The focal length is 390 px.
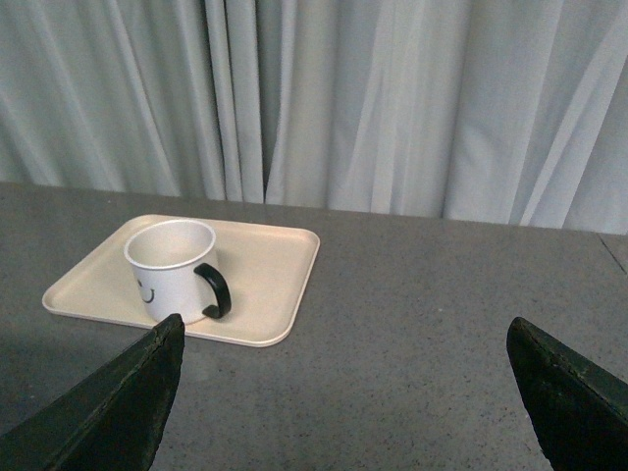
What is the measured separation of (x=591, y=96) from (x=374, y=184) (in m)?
0.292

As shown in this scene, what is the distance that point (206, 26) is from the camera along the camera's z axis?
54.9 cm

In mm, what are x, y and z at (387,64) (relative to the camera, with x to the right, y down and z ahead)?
(92, -223, 493)

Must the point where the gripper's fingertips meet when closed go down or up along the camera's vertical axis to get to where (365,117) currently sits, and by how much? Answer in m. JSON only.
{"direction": "up", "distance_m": 0.191}

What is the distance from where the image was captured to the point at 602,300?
1.506ft

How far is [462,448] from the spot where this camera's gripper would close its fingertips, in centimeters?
28.0

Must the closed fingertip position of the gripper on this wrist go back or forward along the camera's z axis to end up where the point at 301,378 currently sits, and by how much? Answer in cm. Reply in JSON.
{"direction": "forward", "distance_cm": 27.3}

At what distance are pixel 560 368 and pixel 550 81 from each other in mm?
503

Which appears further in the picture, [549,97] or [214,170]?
[214,170]

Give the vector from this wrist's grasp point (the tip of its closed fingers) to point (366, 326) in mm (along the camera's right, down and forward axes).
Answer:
(49, 72, 329)

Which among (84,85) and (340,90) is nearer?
(340,90)

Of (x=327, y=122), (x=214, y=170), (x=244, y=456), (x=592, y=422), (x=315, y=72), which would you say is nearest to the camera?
(x=592, y=422)

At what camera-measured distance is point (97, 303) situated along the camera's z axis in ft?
1.536

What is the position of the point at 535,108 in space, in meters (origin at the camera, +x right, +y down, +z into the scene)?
(0.272, -0.162, 0.476)

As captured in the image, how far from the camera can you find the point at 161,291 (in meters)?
0.395

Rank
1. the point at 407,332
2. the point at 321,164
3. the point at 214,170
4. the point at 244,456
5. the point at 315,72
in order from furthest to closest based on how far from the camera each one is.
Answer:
the point at 214,170
the point at 321,164
the point at 315,72
the point at 407,332
the point at 244,456

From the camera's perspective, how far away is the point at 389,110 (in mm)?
531

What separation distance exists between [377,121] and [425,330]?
0.289 metres

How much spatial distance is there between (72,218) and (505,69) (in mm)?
691

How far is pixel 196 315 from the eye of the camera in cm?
42.5

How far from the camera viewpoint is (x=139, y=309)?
459 millimetres

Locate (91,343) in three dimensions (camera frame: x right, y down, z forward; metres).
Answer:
(-0.238, 0.111, 0.414)

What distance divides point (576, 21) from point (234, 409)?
541mm

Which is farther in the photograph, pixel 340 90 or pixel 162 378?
pixel 340 90

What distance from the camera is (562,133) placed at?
493 mm

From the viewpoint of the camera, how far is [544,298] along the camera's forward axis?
1.521 ft

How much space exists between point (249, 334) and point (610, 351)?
373 millimetres
